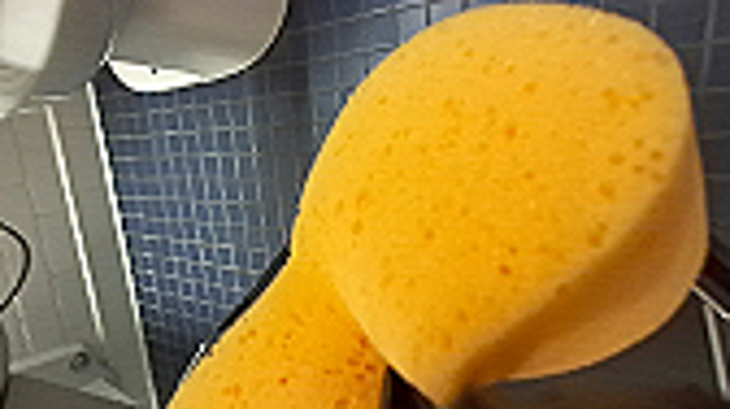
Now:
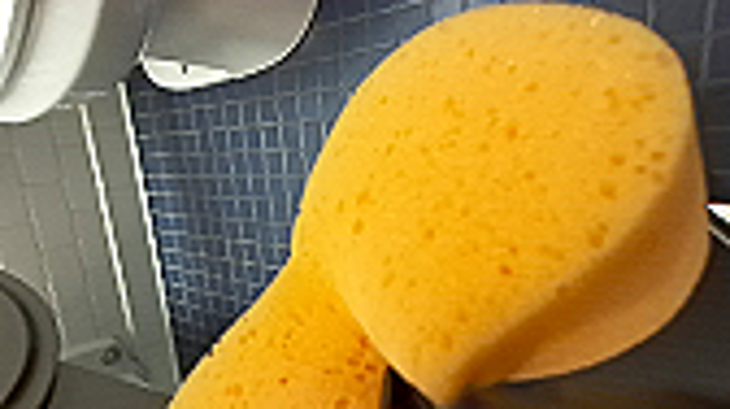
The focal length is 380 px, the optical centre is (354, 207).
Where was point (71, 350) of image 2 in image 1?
[35, 358]
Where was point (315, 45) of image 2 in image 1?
[284, 50]
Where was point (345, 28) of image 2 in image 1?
[314, 34]
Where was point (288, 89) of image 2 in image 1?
[258, 93]
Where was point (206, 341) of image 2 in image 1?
[179, 345]
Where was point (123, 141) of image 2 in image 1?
[93, 145]
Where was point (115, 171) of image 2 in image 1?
[83, 175]
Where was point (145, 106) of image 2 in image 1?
[115, 109]
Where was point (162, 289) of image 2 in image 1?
[133, 293]
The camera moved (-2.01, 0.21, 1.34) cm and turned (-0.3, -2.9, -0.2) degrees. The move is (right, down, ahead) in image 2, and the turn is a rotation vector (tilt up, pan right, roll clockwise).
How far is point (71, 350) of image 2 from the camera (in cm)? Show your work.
Match in image 1: (35, 358)
Lens distortion: small
Corrected for the turn = (35, 358) rotated by (0.3, 2.9, 0.2) degrees = (67, 349)
Parallax in x = 67 − 71 = -4 px, too small to triangulate
Estimated depth ≈ 95.2 cm
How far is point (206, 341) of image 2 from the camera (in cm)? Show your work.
Match in image 1: (179, 345)
Lens distortion: small
Corrected for the turn = (179, 345) rotated by (0.3, 2.9, 0.2) degrees = (202, 339)
Parallax in x = 202 − 206 = -4 px, too small to triangulate
Estimated depth ≈ 107.2 cm
